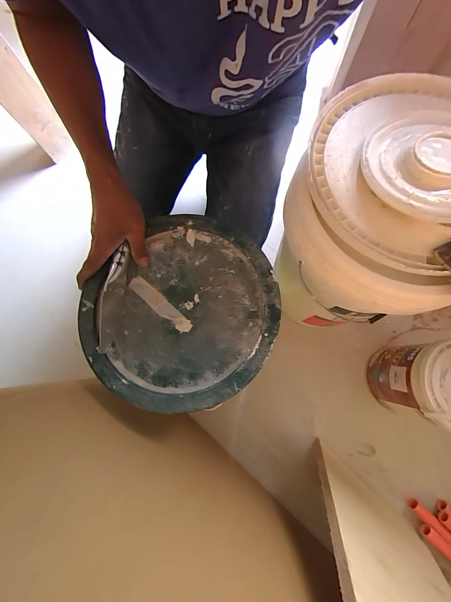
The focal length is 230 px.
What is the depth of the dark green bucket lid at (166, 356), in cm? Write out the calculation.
Opposite edges: (78, 314), (281, 314)
Actual span ~ 30.8 cm
Span in the image = 281 - 78 = 203 px
Depth = focal length * actual span / span in the image = 230 * 30.8 / 203 = 34.9 cm
